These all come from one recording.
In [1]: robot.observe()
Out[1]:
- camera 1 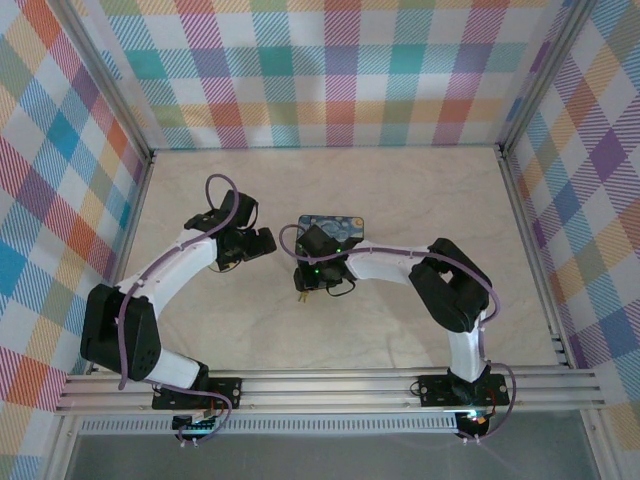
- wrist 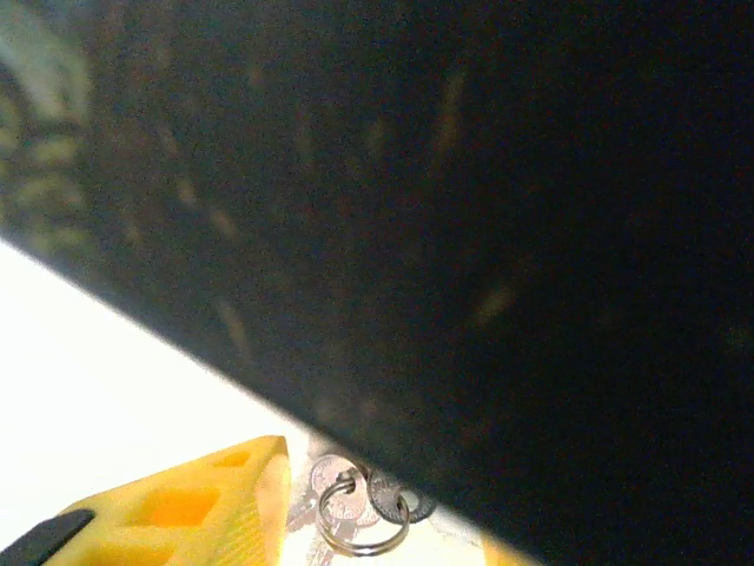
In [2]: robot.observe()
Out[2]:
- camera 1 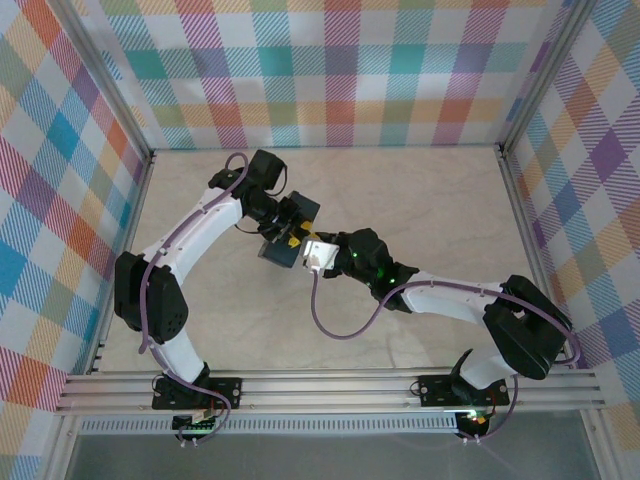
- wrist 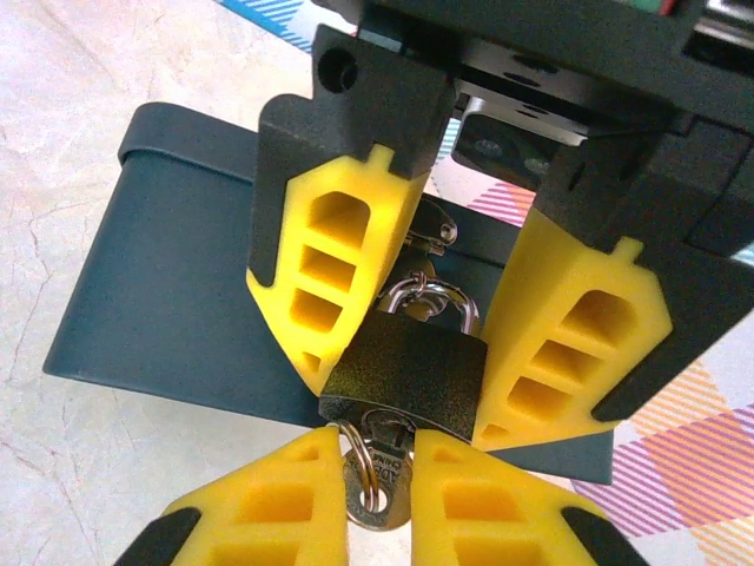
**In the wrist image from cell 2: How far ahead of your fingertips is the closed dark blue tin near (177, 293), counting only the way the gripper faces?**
35 millimeters

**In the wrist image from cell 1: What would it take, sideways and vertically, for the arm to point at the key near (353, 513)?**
Left 6 millimeters and down 26 millimeters

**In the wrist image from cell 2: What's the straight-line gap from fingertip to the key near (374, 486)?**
6 millimeters

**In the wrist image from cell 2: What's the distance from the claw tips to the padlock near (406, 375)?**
18 millimeters

